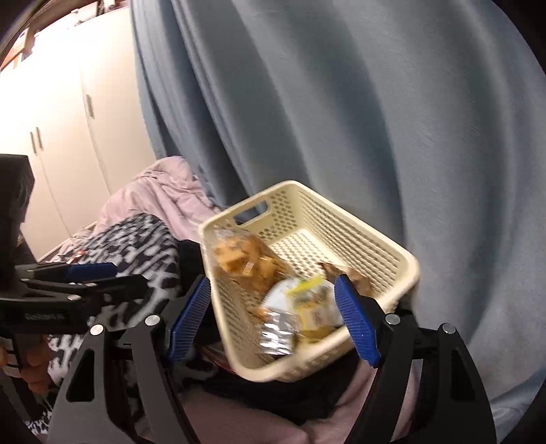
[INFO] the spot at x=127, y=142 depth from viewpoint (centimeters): 105.4
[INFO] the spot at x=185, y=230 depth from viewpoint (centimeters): 65.7
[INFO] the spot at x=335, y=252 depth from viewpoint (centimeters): 32.7
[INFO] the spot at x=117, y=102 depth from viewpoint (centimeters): 90.5
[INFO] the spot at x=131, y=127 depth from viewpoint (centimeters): 103.8
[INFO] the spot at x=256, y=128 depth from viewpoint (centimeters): 35.6
